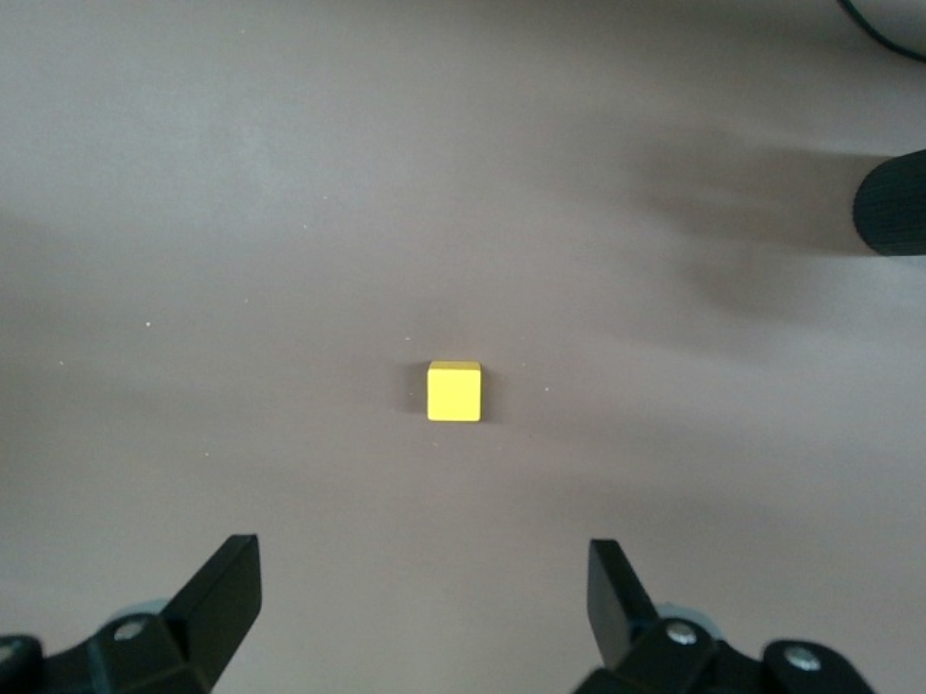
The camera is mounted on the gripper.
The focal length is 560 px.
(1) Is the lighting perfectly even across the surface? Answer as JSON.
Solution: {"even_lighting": false}
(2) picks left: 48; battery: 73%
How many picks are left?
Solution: 48 picks
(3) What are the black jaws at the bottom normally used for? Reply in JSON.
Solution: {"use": "gripping and picking up objects"}
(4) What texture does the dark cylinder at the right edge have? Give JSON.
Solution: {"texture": "fine ridges"}
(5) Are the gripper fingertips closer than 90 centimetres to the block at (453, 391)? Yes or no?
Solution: Yes
